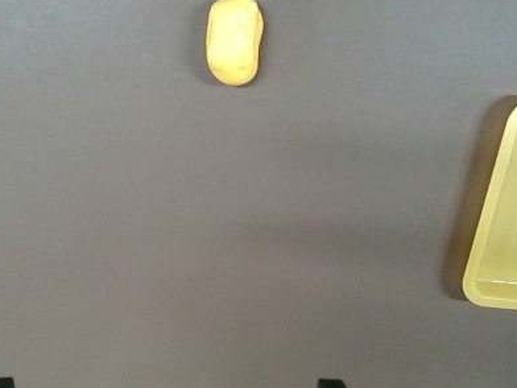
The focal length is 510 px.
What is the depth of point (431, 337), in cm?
67.6
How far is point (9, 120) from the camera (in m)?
0.608
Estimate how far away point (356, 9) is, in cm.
56.5
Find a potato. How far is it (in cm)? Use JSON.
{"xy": [235, 23], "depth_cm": 51.5}
